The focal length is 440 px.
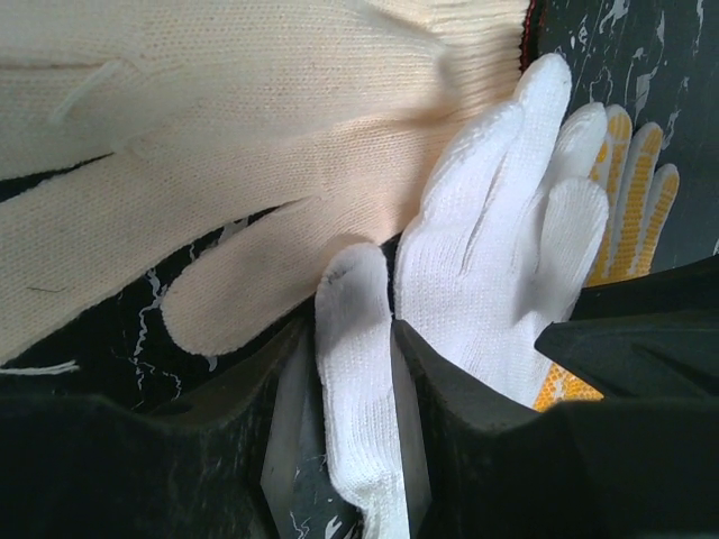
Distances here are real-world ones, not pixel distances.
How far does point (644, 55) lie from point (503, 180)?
0.13 metres

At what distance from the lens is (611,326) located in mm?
171

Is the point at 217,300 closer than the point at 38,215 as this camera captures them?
No

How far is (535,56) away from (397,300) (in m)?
0.11

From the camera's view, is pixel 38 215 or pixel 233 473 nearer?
pixel 233 473

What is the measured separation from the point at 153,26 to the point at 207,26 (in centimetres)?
1.1

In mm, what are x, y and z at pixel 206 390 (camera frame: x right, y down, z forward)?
(-28, 23, 85)

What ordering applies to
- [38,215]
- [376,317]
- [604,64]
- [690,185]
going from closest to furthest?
[38,215]
[376,317]
[604,64]
[690,185]

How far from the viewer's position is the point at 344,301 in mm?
144

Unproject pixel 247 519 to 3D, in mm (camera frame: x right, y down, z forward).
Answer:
(-17, 40, 72)

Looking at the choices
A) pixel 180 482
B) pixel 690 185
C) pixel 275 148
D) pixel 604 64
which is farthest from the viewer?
pixel 690 185

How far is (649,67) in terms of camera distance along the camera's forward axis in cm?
22.1

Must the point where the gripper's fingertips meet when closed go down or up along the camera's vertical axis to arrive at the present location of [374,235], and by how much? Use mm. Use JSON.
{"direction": "up", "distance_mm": 32}

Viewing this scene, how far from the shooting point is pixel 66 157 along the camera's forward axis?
0.326 ft

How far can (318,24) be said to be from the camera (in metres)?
0.11

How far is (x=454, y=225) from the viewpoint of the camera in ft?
0.50

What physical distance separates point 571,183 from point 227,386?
155mm

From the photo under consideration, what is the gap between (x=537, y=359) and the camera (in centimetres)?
21.4

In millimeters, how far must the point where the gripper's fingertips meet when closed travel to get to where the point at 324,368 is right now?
16

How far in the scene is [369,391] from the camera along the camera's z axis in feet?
0.53

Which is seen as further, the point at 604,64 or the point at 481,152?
the point at 604,64

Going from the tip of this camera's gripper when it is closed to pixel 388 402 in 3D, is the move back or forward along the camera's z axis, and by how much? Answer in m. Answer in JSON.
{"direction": "forward", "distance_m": 0.020}

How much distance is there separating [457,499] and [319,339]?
0.298 ft

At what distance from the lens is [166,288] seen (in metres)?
0.12

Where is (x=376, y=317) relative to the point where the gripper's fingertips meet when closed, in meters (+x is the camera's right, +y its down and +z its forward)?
(0.010, -0.003, 0.004)

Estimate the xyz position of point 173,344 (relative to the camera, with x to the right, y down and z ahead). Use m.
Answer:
(-0.052, 0.021, 0.129)

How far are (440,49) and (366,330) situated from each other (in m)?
0.09
